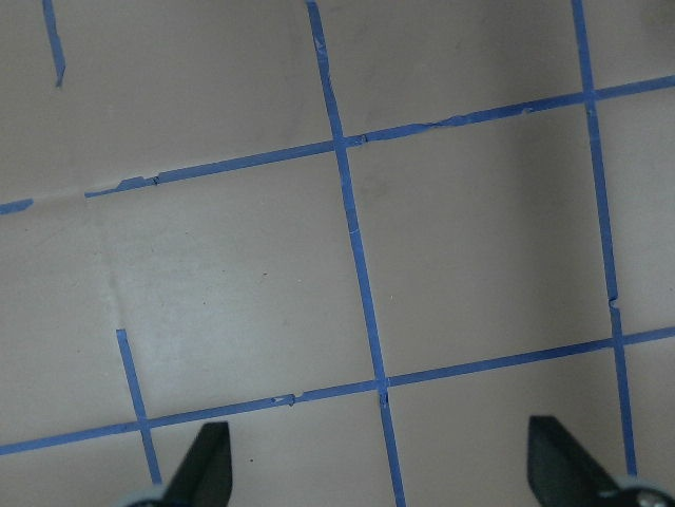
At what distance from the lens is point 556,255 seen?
477 millimetres

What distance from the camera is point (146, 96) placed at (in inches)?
18.24

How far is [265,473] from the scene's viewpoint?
507 mm

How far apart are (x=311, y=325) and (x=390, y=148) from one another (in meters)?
0.189

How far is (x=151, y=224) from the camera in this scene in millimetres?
478

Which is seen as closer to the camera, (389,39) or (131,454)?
(389,39)

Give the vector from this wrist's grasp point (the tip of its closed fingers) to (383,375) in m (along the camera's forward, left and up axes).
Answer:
(0.333, -0.032, -0.065)

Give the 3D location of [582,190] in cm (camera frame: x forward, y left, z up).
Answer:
(46.9, -23.3, 6.0)

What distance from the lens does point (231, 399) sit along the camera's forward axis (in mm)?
498

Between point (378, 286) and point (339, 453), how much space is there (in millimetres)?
178

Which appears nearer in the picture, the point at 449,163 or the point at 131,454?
the point at 449,163

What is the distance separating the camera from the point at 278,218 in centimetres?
47.6

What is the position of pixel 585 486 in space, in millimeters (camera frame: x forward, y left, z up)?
(111, -56, -53)

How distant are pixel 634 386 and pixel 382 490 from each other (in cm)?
27.7

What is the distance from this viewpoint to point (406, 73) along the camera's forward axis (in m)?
0.458

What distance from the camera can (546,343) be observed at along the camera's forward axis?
0.488 m

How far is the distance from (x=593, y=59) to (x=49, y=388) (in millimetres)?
621

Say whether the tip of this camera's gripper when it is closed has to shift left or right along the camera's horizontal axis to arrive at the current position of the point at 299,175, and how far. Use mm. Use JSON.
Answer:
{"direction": "left", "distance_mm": 51}

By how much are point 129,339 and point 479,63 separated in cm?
43.2

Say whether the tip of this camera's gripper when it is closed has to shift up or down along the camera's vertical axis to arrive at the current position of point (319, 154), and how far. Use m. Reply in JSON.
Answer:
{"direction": "up", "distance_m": 0.152}

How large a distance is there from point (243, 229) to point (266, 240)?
2.5 cm

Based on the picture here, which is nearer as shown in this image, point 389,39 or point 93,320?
point 389,39

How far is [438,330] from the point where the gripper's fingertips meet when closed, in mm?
339

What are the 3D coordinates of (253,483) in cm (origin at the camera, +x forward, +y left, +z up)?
(50.9, 8.9, -23.8)

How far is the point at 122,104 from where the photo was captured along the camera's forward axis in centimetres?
46.4
